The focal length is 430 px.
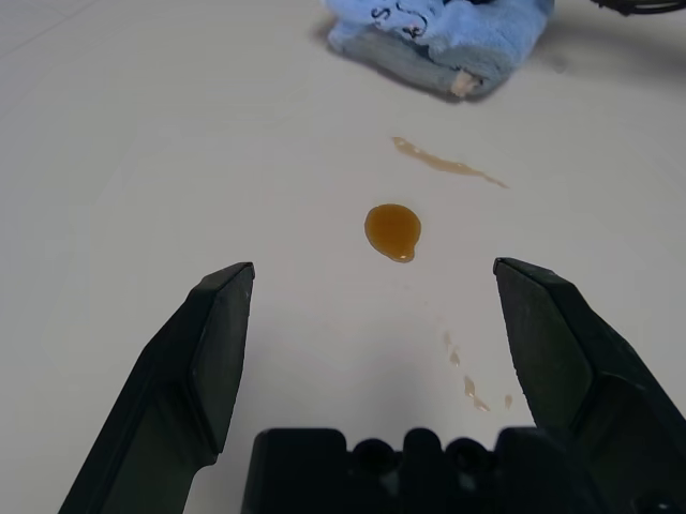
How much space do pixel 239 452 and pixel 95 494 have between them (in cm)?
14.0

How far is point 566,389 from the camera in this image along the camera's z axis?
3.33 inches

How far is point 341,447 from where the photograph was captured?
0.198 ft

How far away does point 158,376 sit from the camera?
0.250 feet

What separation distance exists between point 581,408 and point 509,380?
14.4 centimetres

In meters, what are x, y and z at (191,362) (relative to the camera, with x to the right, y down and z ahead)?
(-0.029, 0.020, 0.080)

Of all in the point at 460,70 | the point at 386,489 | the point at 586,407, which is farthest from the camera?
the point at 460,70

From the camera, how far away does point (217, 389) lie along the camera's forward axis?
90mm

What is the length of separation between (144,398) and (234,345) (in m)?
0.03

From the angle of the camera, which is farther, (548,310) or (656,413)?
(548,310)

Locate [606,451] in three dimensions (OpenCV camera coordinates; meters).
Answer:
(0.048, 0.036, 0.078)

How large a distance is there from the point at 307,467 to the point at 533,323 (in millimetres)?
68

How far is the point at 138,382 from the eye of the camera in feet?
0.25

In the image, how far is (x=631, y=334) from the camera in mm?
232

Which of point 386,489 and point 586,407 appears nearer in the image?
point 386,489

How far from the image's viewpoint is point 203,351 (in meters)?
0.09

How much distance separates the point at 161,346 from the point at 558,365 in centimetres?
8.1

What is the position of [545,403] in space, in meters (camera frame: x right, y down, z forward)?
(0.044, 0.032, 0.093)

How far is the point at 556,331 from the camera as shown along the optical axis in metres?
0.09

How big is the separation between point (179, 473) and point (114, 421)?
20mm

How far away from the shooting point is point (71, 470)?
0.18m

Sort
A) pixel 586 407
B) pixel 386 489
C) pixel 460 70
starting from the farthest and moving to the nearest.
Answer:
pixel 460 70 > pixel 586 407 > pixel 386 489

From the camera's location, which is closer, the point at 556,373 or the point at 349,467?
the point at 349,467
